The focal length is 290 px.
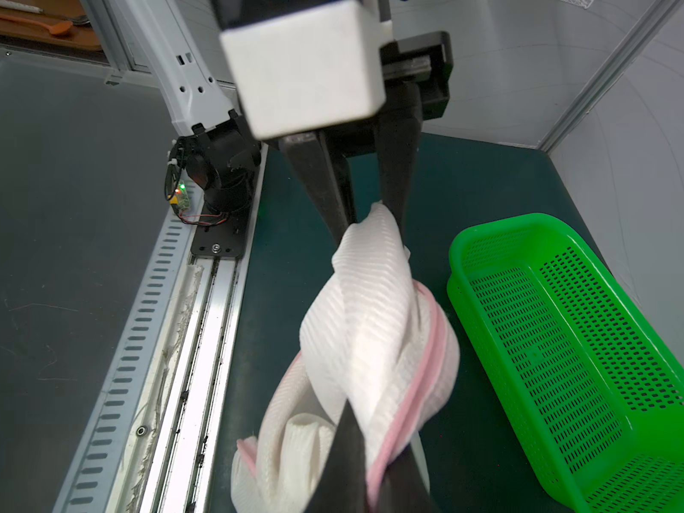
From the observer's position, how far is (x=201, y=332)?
1.322ft

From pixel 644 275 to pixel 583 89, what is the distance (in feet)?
1.353

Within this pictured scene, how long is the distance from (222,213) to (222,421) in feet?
0.894

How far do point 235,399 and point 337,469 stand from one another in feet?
1.154

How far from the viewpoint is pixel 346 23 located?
66 mm

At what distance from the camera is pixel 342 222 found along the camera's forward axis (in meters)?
0.149

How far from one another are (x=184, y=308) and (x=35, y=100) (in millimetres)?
491

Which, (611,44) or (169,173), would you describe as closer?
(169,173)

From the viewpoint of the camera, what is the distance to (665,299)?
494 mm

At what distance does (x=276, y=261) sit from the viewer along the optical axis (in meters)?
0.470

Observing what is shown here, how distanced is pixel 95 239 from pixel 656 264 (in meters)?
0.969

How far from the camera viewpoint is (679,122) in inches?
18.69

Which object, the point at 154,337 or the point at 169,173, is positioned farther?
the point at 169,173

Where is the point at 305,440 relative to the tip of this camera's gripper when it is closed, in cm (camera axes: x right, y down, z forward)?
(-2.2, 1.5, 1.4)

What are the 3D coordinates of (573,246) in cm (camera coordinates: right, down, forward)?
(39.5, -1.5, 45.6)

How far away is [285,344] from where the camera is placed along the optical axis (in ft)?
1.345

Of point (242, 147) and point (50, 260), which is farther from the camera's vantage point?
point (50, 260)

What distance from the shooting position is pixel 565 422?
0.404 m

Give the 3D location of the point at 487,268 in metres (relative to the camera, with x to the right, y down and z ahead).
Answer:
(0.271, 0.021, 0.515)

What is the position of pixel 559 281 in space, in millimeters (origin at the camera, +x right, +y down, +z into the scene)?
(395, 43, 490)

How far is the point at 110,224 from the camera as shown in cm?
46.3

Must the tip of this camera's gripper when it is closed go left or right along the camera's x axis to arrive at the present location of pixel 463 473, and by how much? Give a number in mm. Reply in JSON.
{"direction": "right", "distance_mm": 147}

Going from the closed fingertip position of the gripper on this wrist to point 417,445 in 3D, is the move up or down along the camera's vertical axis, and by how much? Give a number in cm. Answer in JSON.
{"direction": "down", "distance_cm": 15.6}

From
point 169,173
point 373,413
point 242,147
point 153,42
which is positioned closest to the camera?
point 373,413

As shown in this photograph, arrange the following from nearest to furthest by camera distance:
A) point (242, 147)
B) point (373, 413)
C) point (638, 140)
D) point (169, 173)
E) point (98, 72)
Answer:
point (373, 413) < point (242, 147) < point (169, 173) < point (638, 140) < point (98, 72)

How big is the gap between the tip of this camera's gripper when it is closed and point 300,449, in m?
0.032

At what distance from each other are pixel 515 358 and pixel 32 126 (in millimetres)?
881
